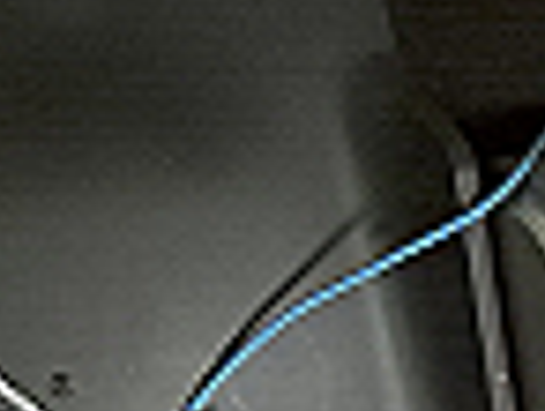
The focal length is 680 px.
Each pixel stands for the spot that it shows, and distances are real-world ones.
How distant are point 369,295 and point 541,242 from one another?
0.084 meters

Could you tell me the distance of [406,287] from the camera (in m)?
0.305

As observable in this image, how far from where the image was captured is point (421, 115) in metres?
0.292

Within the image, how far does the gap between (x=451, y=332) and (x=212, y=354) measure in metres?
0.105

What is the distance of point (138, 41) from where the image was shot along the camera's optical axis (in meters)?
0.294

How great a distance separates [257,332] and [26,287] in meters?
0.097

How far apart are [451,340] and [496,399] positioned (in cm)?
3.0

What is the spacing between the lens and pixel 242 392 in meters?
0.302

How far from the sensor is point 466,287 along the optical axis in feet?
0.953

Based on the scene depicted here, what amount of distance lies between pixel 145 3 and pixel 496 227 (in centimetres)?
17.8

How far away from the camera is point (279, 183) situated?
0.303 meters

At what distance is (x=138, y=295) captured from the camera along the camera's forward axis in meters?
0.295

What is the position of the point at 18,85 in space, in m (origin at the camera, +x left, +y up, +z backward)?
(0.105, 0.050, -0.285)

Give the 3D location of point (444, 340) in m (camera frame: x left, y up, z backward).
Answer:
(-0.077, -0.060, -0.302)

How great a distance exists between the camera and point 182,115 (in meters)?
0.297

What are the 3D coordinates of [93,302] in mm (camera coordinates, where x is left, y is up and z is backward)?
(74, -40, -293)

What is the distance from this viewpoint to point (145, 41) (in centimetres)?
29.5

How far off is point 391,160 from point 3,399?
0.634ft
